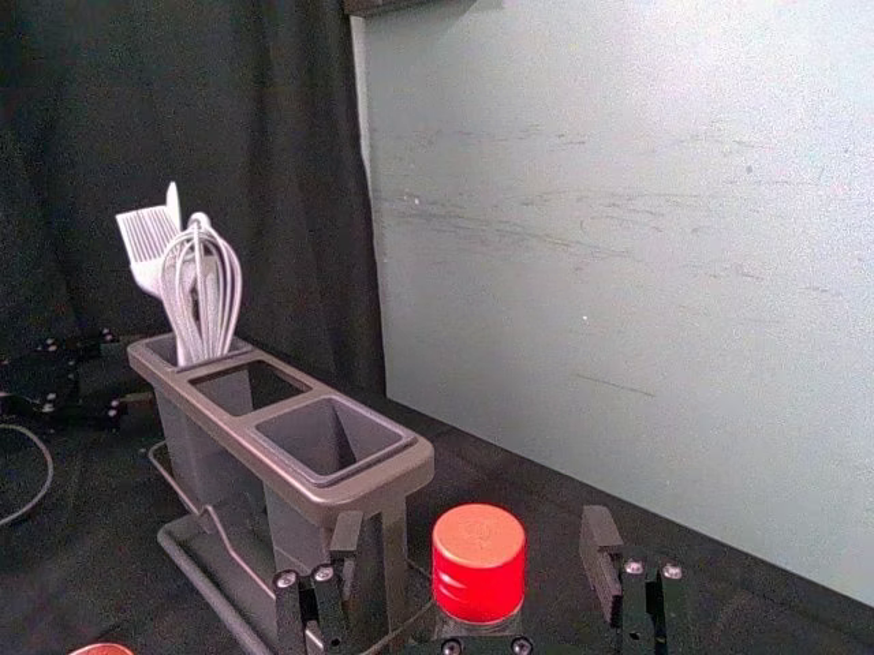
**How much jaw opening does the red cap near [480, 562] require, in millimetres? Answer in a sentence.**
A gripper closing on the red cap near [480, 562] needs an opening of about 29 mm.

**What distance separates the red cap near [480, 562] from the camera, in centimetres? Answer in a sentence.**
In this image, the depth of the red cap near [480, 562] is roughly 15.7 cm.

